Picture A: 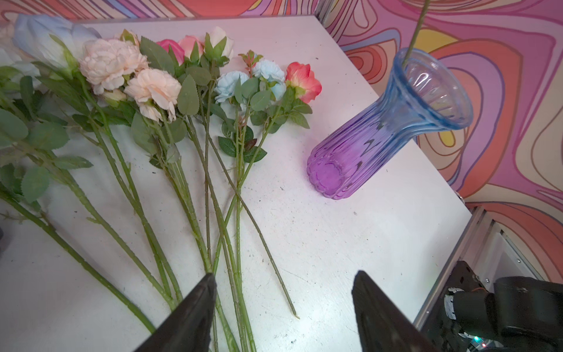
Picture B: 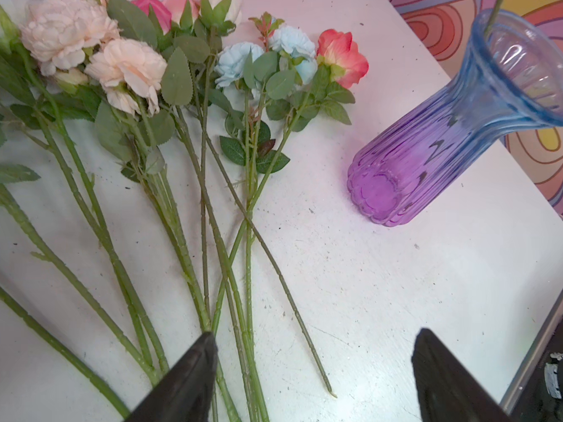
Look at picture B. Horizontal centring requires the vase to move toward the left.
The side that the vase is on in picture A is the right.
